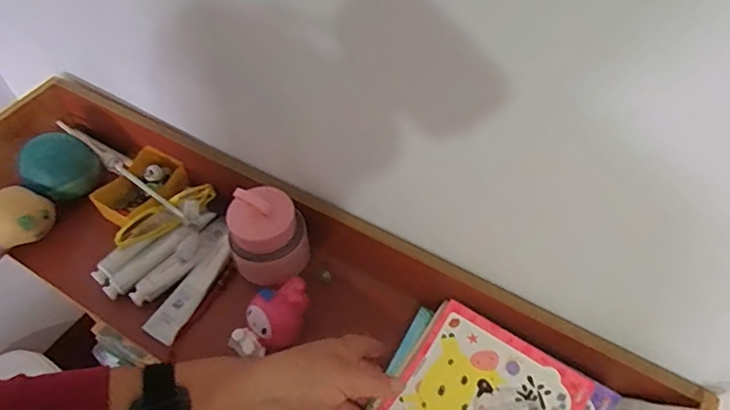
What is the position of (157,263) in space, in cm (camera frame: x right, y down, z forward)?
(-22.5, 6.4, 58.1)

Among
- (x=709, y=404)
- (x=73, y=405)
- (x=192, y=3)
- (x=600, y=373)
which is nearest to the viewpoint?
(x=73, y=405)

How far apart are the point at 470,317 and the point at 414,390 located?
83mm

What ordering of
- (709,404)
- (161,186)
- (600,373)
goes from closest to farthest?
(709,404), (600,373), (161,186)

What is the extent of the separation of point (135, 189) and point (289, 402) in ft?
1.24

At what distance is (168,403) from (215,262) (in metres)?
0.23

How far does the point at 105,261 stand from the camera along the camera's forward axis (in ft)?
1.89

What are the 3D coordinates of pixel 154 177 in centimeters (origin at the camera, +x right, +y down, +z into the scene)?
(-24.9, -3.2, 63.3)

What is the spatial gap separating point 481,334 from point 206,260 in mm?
303

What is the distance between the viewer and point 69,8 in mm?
524

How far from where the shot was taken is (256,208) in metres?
0.50

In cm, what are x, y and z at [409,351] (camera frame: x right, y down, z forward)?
(4.2, 13.8, 50.4)

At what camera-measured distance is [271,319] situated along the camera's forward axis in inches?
20.16

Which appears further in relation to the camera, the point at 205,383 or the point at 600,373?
the point at 600,373

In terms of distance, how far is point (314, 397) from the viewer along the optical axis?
393mm

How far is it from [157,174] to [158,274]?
0.13 meters

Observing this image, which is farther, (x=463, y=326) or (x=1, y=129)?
(x=1, y=129)

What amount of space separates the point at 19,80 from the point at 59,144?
0.09 meters

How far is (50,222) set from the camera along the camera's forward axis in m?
0.60

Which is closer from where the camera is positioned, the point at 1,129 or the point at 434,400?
the point at 434,400

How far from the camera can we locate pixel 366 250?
23.33 inches

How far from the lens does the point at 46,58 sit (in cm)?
59.9

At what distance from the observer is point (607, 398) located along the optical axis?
440 mm
